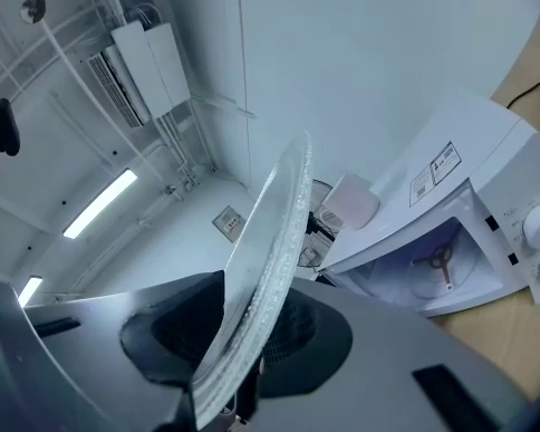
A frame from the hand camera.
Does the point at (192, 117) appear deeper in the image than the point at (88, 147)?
yes
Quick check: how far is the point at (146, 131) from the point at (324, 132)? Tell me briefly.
The point at (146, 131) and the point at (324, 132) are 2.09 m apart.
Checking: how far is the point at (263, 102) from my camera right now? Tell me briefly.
From the viewpoint of this photo, the point at (263, 102) is 1.19 m away.
